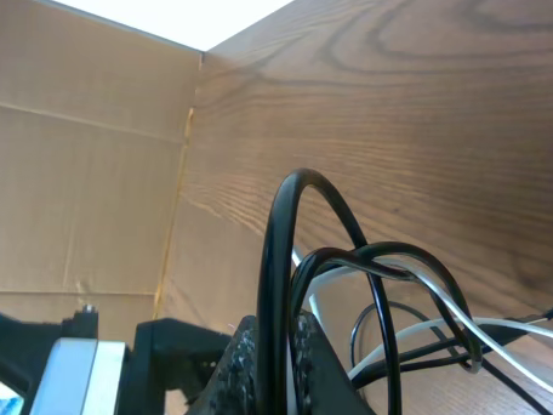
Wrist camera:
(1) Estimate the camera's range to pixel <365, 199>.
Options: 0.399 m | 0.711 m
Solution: 0.399 m
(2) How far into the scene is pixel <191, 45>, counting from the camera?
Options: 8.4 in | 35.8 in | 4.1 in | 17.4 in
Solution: 35.8 in
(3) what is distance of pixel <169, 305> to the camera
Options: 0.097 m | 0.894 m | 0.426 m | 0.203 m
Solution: 0.894 m
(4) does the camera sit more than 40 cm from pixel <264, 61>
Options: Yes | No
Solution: Yes
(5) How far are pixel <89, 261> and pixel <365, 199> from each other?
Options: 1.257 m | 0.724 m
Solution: 0.724 m
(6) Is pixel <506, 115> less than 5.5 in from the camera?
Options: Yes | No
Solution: No
